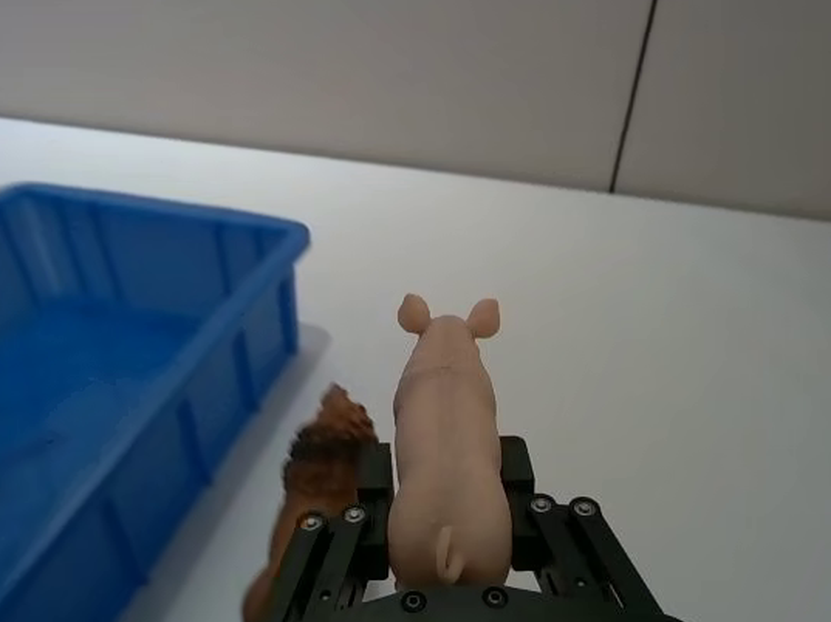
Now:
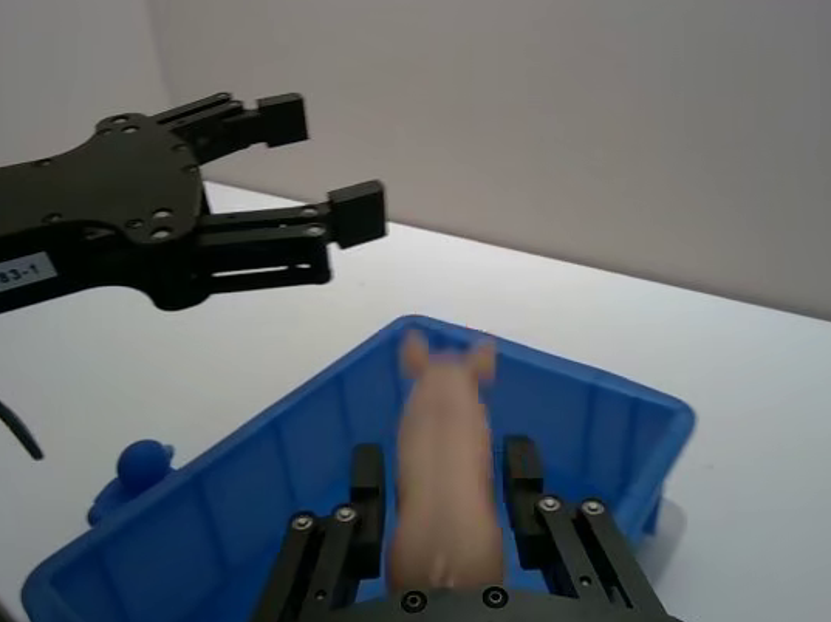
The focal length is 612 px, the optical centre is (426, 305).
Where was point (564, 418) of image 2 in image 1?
[200, 263]
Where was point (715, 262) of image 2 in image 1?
[370, 131]
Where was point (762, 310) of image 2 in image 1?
[412, 171]
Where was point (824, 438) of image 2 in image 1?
[449, 259]
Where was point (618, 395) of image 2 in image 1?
[240, 226]
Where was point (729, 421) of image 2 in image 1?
[374, 258]
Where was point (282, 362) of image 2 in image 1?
out of view
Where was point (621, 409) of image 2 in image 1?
[247, 240]
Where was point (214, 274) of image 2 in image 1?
moved
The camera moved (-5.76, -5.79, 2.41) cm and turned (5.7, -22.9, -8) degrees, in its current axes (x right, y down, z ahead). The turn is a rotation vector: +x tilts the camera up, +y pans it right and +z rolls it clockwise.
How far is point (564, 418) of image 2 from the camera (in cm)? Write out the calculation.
In image 1: (200, 263)
Lens distortion: small
Without the rotation = (200, 263) rotated by (-5.7, 22.9, 8) degrees = (457, 313)
Shift in x = 457 - 564 = -107 px
Pixels from centre = 457 - 426 = 31 px
Depth = (focal length · move right - pixels from centre · move ahead) / shift = (612 · (-5.76) - 31 · 2.41) / (-107) = (-3525.12 - 74.71) / (-107) = -3599.83 / (-107) = 33.6 cm
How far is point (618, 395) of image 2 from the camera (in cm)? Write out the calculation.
In image 1: (240, 226)
Lens distortion: small
Without the rotation = (240, 226) rotated by (-5.7, 22.9, 8) degrees = (498, 282)
Shift in x = 498 - 618 = -120 px
Pixels from centre = 498 - 426 = 72 px
Depth = (focal length · move right - pixels from centre · move ahead) / shift = (612 · (-5.76) - 72 · 2.41) / (-120) = (-3525.12 - 173.52) / (-120) = -3698.64 / (-120) = 30.8 cm
